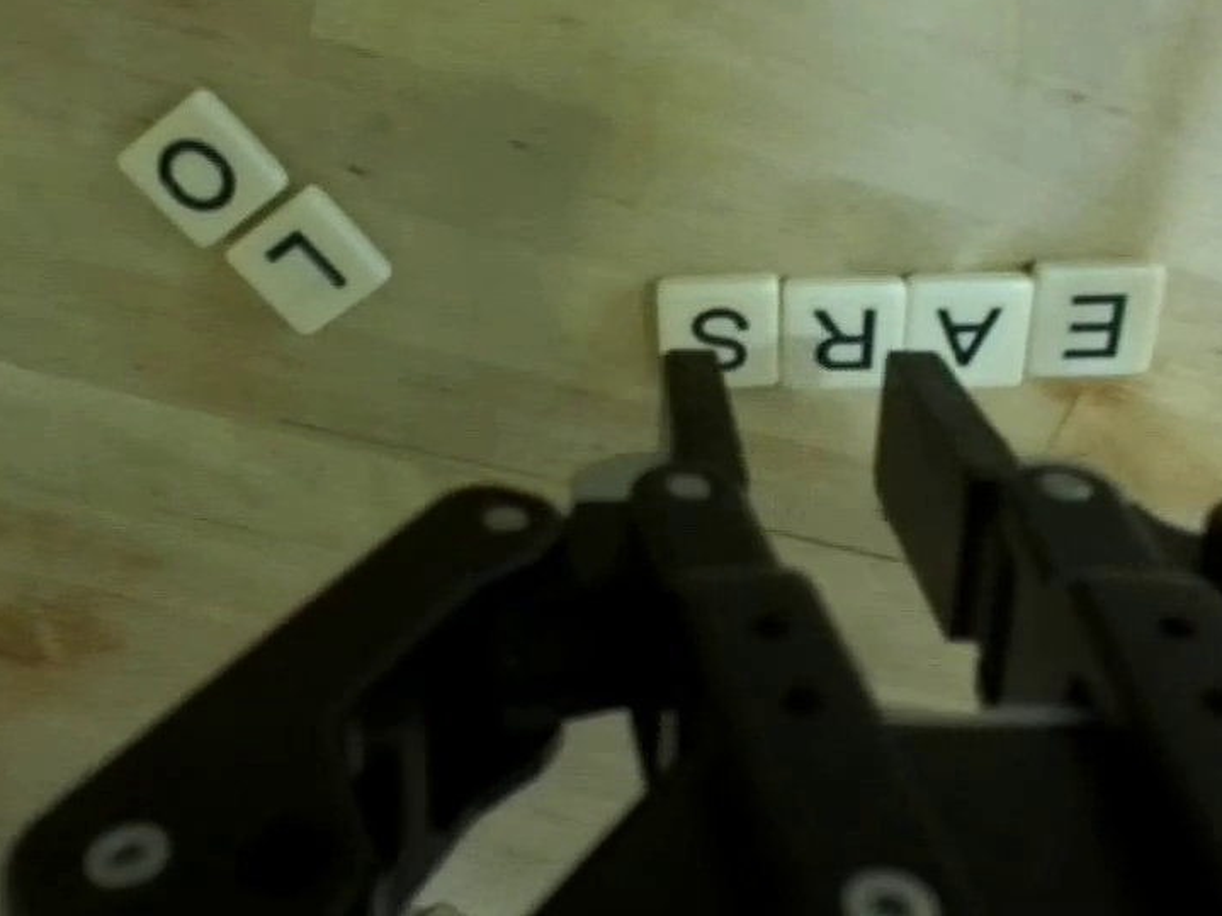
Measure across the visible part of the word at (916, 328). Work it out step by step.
Physical span: about 7.5 cm
Opposite edges: (657, 337), (1158, 320)
Span in pixels = sqrt((1158 - 657)^2 + (337 - 320)^2) = 501 px
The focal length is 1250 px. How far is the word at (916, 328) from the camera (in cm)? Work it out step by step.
Distance from the camera = focal length * physical span / span in pixels = 1250 * 7.5 / 501 = 18.7 cm
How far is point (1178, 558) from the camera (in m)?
0.122
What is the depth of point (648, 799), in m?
0.089
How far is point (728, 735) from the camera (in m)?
0.084
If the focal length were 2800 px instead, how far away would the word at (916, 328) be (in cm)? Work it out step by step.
Distance from the camera = focal length * physical span / span in pixels = 2800 * 7.5 / 501 = 41.9 cm
